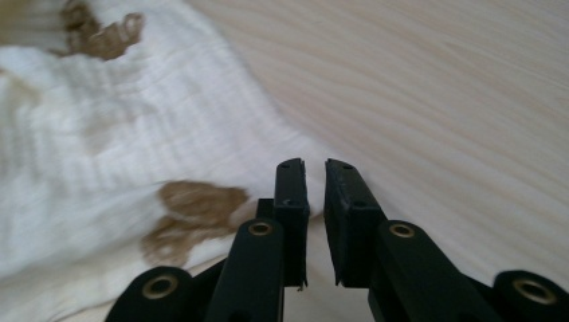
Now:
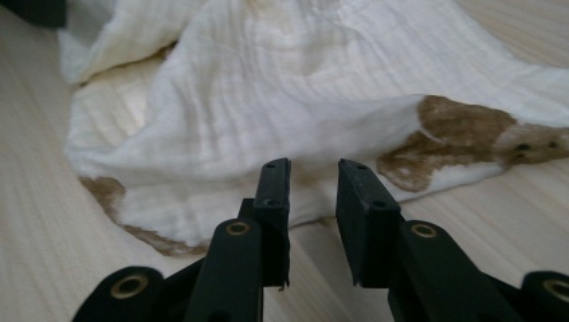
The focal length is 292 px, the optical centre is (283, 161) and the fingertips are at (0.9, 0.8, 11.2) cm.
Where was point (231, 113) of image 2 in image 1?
out of view
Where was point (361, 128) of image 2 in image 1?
[99, 224]
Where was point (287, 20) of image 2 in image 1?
[62, 106]
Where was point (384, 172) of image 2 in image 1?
[148, 252]
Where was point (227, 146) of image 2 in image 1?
out of view
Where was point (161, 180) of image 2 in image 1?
out of view
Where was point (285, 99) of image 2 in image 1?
[40, 196]
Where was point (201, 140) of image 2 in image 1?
out of view
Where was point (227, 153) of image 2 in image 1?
out of view
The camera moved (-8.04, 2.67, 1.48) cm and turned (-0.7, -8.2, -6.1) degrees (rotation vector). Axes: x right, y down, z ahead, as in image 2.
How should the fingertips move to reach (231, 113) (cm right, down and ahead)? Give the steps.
Same point in image 1: out of view, so can't triangulate
Depth ≈ 11.3 cm
Right of the camera = (x − centre x) × depth / focal length = (231 − 283) × 11.3 / 292 = -2.0 cm
Down from the camera = (y − centre y) × depth / focal length = (113 − 161) × 11.3 / 292 = -1.9 cm
Offset = (right, down, depth) − fingertips = (-2.0, -1.9, 11.3) − (0.9, 0.8, 11.2) = (-2.9, -2.7, 0.1) cm
Between the fingers? no
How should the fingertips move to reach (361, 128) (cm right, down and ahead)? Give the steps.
Same point in image 1: (99, 224)
Lens distortion: small
Corrected for the turn = (99, 224) rotated by (0.7, 8.2, 6.1) degrees = (148, 199)
Shift in x = 148 − 361 = -213 px
Pixels from centre = 148 − 283 = -135 px
Depth = (focal length × move right − pixels from centre × move ahead) / shift = (292 × (-8.04) − (-135) × 1.48) / (-213) = (-2347.68 − (-199.8)) / (-213) = -2147.88 / (-213) = 10.1 cm
Right of the camera = (x − centre x) × depth / focal length = (361 − 283) × 10.1 / 292 = 2.7 cm
Down from the camera = (y − centre y) × depth / focal length = (128 − 161) × 10.1 / 292 = -1.1 cm
Offset = (right, down, depth) − fingertips = (2.7, -1.1, 10.1) − (0.9, 0.8, 11.2) = (1.8, -1.9, -1.1) cm
Between the fingers? no
